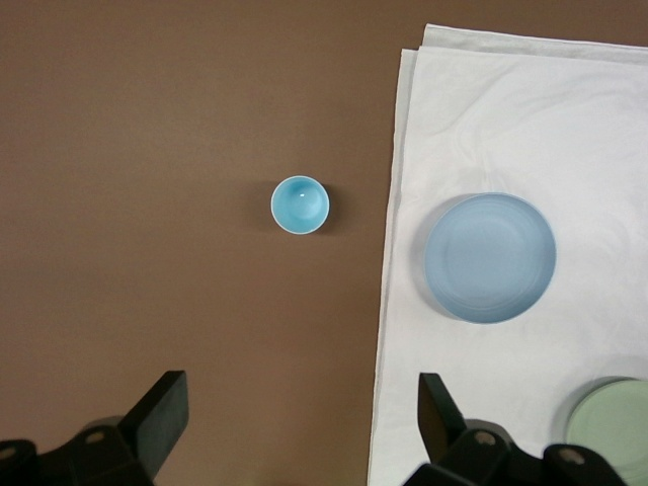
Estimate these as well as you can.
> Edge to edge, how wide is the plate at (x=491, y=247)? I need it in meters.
0.198 meters.
